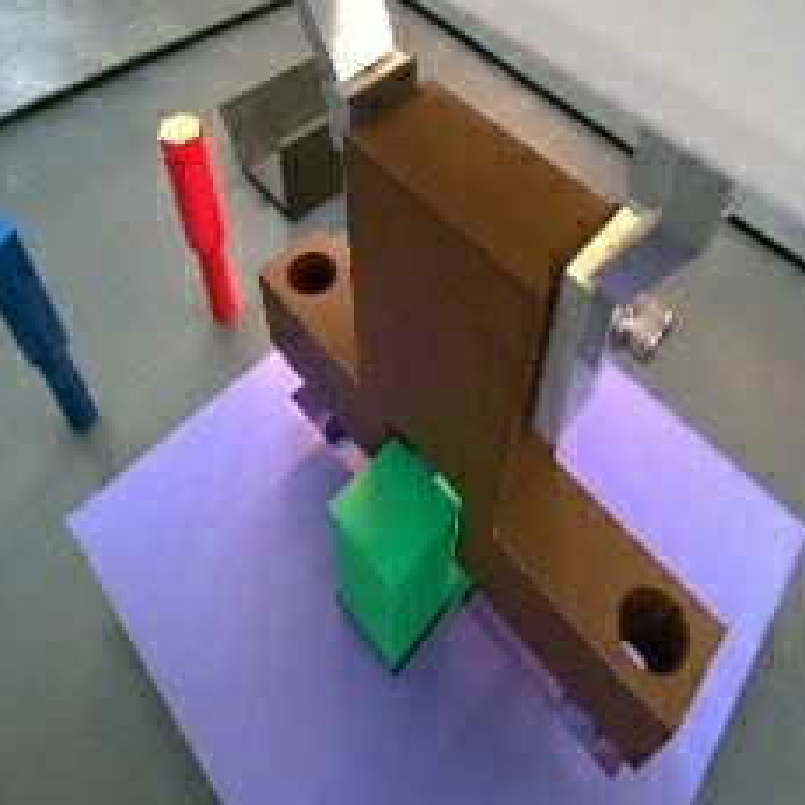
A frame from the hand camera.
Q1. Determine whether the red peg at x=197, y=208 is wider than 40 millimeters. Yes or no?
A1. no

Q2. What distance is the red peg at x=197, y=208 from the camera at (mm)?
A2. approximately 301 millimeters

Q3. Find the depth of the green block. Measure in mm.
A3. approximately 169 millimeters

